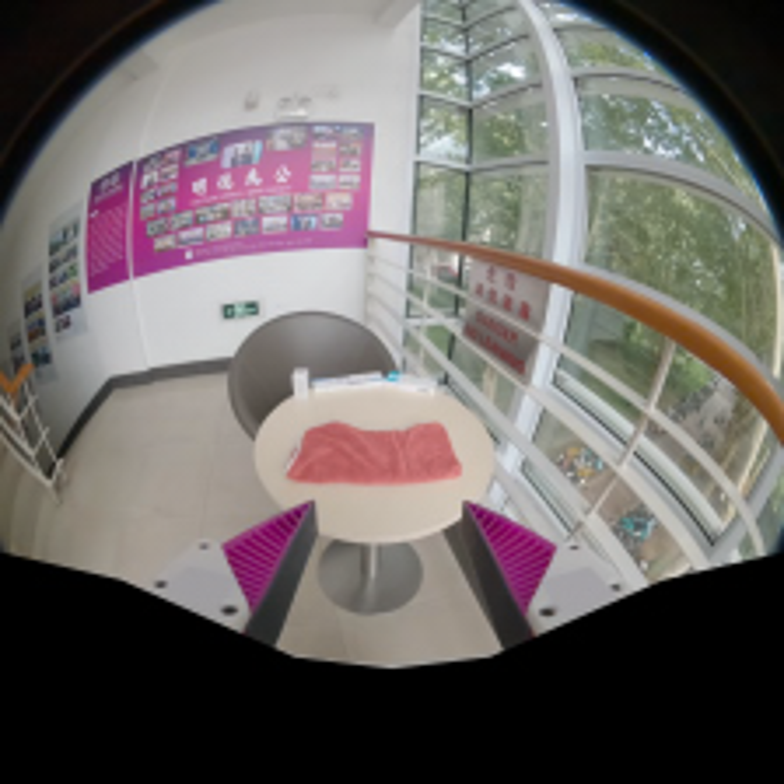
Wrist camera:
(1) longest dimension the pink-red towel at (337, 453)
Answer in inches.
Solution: 14.1
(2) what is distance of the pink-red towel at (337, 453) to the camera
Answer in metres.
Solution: 0.667
